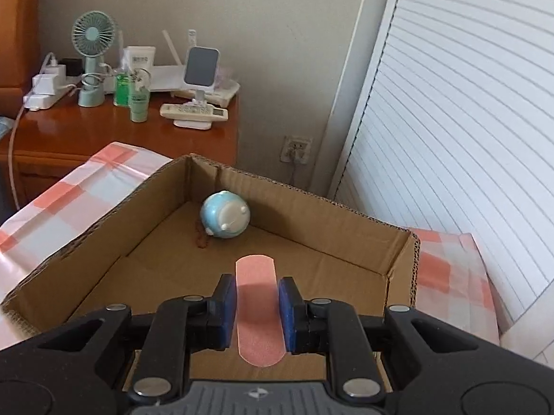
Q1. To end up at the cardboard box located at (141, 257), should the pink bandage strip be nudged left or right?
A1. left

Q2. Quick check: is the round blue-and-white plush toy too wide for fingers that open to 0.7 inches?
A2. yes

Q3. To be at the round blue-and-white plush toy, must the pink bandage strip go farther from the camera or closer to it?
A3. farther

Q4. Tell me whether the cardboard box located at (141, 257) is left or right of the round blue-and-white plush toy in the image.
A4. left

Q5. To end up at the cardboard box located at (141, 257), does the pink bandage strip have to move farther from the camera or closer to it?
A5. farther

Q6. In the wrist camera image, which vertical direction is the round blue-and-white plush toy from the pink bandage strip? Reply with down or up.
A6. up

